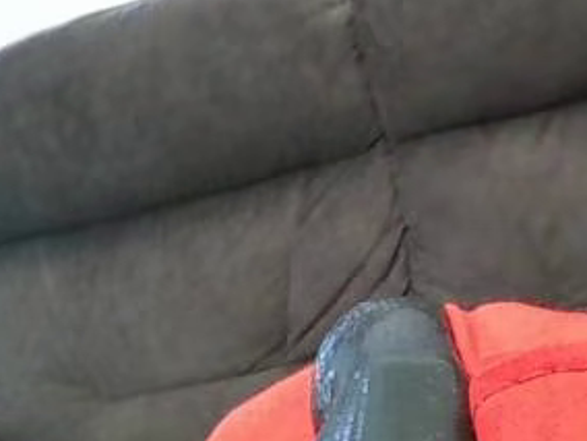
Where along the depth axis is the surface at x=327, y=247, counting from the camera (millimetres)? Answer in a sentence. By my estimate, the surface at x=327, y=247 is 872 millimeters from the camera.
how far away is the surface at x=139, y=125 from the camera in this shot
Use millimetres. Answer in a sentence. The surface at x=139, y=125 sits 899 millimeters from the camera.
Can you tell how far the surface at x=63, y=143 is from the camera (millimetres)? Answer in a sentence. The depth of the surface at x=63, y=143 is 931 millimeters.
